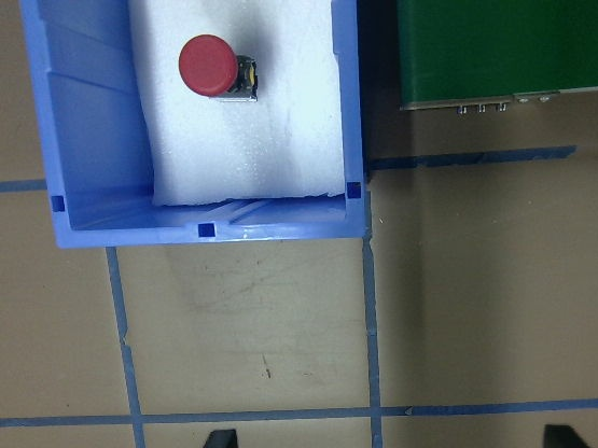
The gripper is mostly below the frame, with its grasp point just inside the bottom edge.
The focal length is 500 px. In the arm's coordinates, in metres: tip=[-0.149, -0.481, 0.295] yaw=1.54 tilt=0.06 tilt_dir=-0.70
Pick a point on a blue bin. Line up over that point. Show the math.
Blue bin: pixel (206, 225)
Going straight down, the gripper lands at: (376, 269)
Offset right in the picture ≈ -0.109 m
Offset up in the picture ≈ 0.056 m
Picture right, in the arm's axes = (cos(yaw), sin(yaw)) = (cos(1.54), sin(1.54)) = (0.031, 1.000)
Picture up, in the arm's axes = (-sin(yaw), cos(yaw)) = (-1.000, 0.031)
Move = offset right × picture right + offset up × picture up = -0.109 × (0.031, 1.000) + 0.056 × (-1.000, 0.031) = (-0.059, -0.107) m
Goal = tip + move = (-0.149, -0.481) + (-0.059, -0.107) = (-0.208, -0.588) m
Distance to move = √((-0.059)² + (-0.107)²) = 0.122 m
Already lined up (within 0.02 m)? 0.122 ≥ 0.02, so no
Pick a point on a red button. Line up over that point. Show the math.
Red button: pixel (207, 65)
Going straight down, the gripper lands at: (376, 269)
Offset right in the picture ≈ -0.109 m
Offset up in the picture ≈ 0.158 m
Picture right, in the arm's axes = (cos(yaw), sin(yaw)) = (cos(1.54), sin(1.54)) = (0.031, 1.000)
Picture up, in the arm's axes = (-sin(yaw), cos(yaw)) = (-1.000, 0.031)
Move = offset right × picture right + offset up × picture up = -0.109 × (0.031, 1.000) + 0.158 × (-1.000, 0.031) = (-0.161, -0.104) m
Goal = tip + move = (-0.149, -0.481) + (-0.161, -0.104) = (-0.310, -0.585) m
Distance to move = √((-0.161)² + (-0.104)²) = 0.192 m
Already lined up (within 0.02 m)? 0.192 ≥ 0.02, so no
